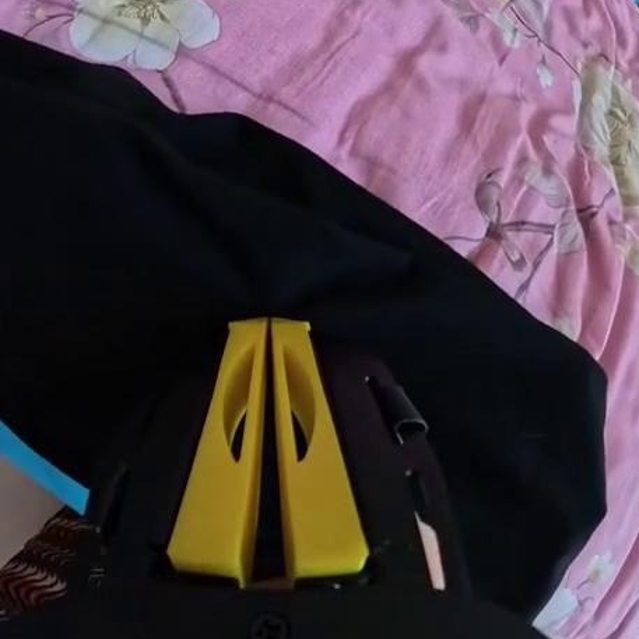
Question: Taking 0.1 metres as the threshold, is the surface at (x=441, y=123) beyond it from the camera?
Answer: Yes.

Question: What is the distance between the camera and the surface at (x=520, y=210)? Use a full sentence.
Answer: Measured from the camera, the surface at (x=520, y=210) is 25.0 centimetres away.

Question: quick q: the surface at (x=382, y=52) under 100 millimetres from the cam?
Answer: No.

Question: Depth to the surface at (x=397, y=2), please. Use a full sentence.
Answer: From where the picture was taken, the surface at (x=397, y=2) is about 25.2 centimetres away.

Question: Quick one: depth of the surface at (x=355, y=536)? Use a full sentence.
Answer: The camera sees the surface at (x=355, y=536) at a depth of 6.2 centimetres.

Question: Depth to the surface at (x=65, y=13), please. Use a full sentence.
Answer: The distance between the lens and the surface at (x=65, y=13) is 17.4 centimetres.

